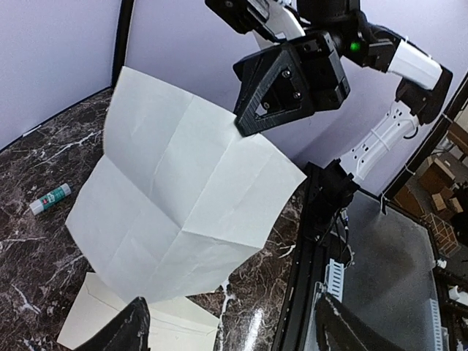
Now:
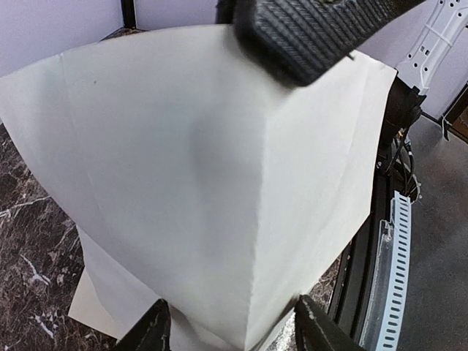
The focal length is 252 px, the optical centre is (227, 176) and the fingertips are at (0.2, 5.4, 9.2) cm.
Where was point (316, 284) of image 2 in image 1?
[260, 328]
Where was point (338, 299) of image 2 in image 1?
[279, 341]
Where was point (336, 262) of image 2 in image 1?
[276, 313]
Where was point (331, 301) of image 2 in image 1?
[273, 342]
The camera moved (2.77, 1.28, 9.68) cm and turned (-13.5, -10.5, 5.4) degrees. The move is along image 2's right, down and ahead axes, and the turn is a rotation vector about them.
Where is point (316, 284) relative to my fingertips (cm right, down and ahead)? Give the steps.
Same point in image 1: (260, 328)
Lens distortion: too large to triangulate
Depth ≈ 29.0 cm
Right of the camera ≈ 11.4 cm
Down from the camera ≈ 13.9 cm
From the fingertips = (right, down, depth) - fingertips = (11.4, 13.9, 29.0) - (0.2, 5.4, 9.2) = (11.2, 8.5, 19.8) cm
Would closing now pinch that exact spot? no
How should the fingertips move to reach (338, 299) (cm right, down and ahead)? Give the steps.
Same point in image 1: (279, 341)
Lens distortion: too large to triangulate
Depth ≈ 28.1 cm
Right of the camera ≈ 14.6 cm
Down from the camera ≈ 16.1 cm
From the fingertips = (right, down, depth) - fingertips = (14.6, 16.1, 28.1) - (0.2, 5.4, 9.2) = (14.4, 10.7, 18.9) cm
Would closing now pinch that exact spot? no
